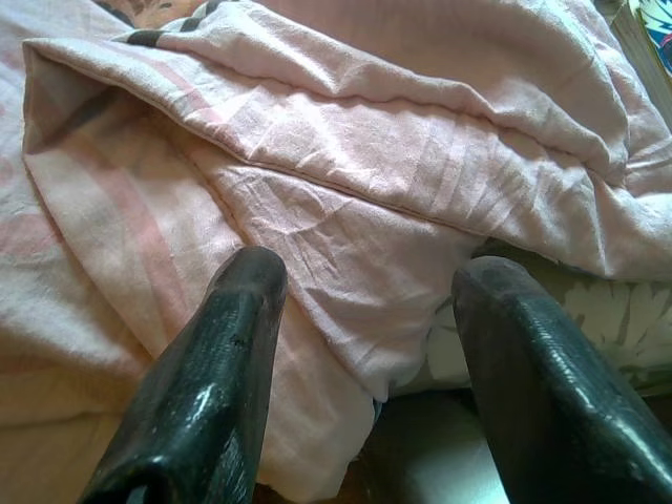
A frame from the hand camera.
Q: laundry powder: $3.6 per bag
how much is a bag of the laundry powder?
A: $3.6 per bag
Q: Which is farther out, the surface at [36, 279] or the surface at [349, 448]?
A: the surface at [349, 448]
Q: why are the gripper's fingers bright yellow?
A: they aren't yellow, they're black.
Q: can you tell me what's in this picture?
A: a rumpled pale pink cloth with some stripes is spread out in front of two dark gripper fingers, with a greenish leaf-patterned fabric partly under it.
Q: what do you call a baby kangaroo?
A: a joey
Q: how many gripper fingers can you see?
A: there are two gripper fingers.
